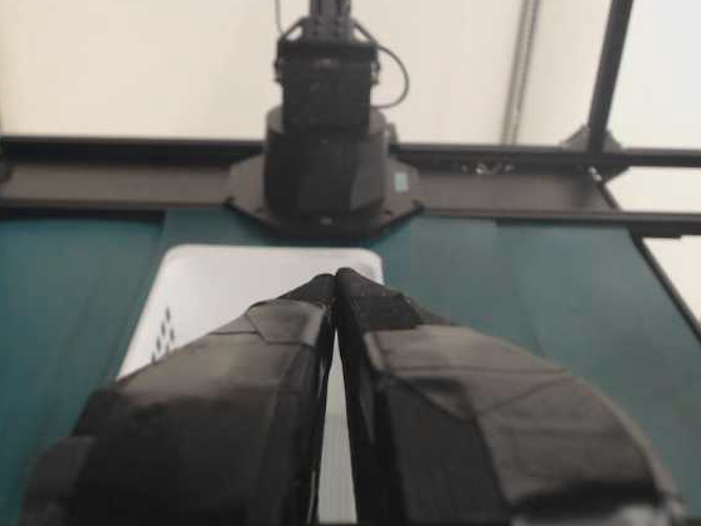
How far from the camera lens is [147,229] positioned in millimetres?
803

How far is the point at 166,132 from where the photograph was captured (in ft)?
5.281

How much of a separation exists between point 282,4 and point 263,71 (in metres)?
0.135

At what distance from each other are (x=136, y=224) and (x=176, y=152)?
0.159 metres

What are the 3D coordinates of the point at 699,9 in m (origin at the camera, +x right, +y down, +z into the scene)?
(0.635, -0.462, 1.455)

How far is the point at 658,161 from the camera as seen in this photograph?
3.290 feet

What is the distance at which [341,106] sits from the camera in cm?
78.9

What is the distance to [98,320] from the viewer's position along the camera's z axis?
0.662m

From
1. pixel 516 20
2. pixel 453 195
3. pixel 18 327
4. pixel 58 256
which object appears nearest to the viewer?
pixel 18 327

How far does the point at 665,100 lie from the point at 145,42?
1000mm

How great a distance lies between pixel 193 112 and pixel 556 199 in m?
0.911

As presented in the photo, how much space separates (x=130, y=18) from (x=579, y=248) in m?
1.041

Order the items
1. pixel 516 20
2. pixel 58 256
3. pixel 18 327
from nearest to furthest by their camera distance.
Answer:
pixel 18 327, pixel 58 256, pixel 516 20

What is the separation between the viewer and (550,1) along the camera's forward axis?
4.686ft

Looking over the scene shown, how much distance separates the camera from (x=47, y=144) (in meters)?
0.938

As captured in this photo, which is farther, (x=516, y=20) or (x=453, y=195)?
(x=516, y=20)

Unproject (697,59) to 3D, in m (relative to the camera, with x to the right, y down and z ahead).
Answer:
(0.652, -0.382, 1.503)

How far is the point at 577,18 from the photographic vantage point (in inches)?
56.80

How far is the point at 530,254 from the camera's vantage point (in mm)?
777

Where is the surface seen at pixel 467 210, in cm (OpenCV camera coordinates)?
(12.3, -5.5, 84.4)

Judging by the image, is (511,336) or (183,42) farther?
(183,42)

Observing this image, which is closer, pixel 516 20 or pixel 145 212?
pixel 145 212

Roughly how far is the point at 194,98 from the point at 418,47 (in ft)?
1.479
